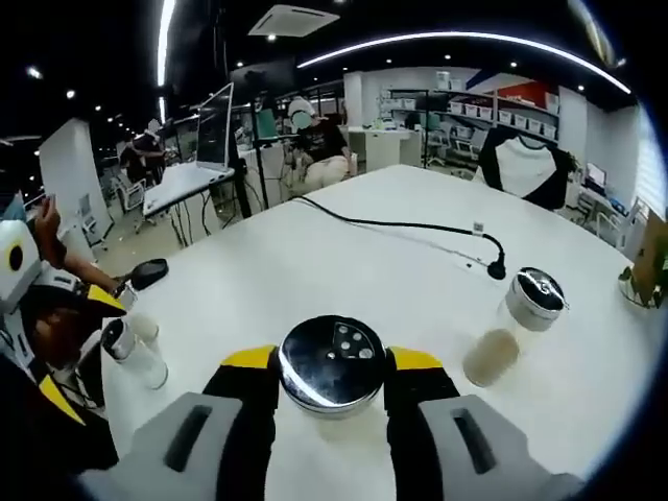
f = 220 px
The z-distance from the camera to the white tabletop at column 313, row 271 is 347 millimetres.
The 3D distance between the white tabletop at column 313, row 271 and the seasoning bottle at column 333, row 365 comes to 254 millimetres.
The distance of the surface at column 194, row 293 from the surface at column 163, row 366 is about 145 millimetres.
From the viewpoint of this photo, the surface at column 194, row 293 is 312 millimetres away.
